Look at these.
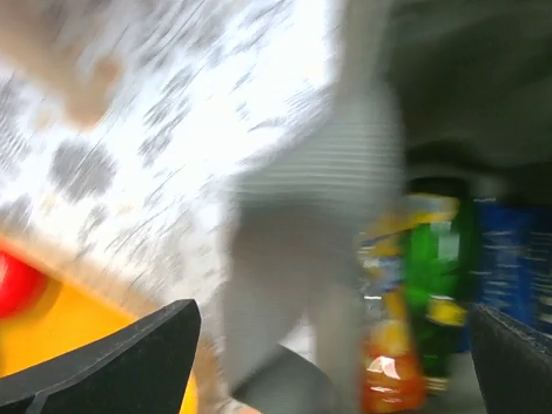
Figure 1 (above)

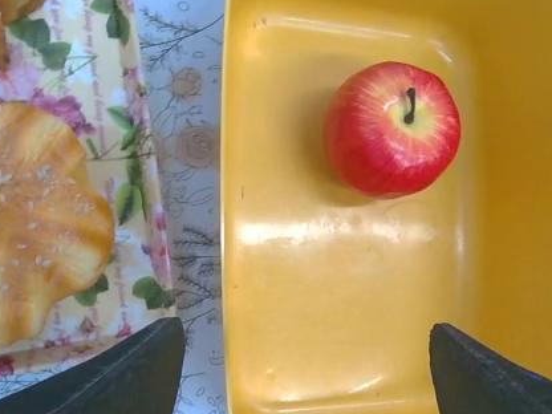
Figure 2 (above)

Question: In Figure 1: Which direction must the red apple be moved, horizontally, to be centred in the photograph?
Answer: Right.

